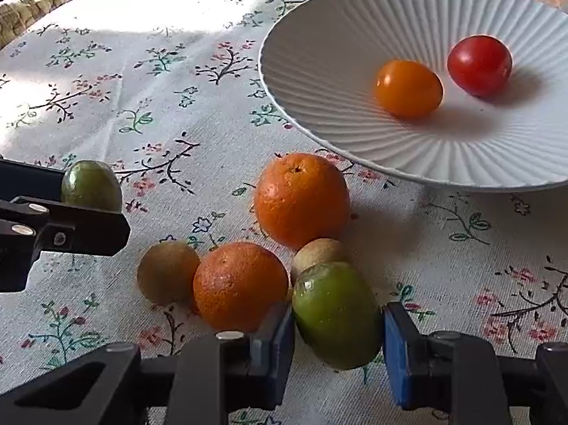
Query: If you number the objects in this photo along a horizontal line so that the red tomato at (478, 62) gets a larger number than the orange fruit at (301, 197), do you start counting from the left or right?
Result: left
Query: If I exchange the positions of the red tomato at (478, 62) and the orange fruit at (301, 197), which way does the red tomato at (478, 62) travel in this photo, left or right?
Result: left
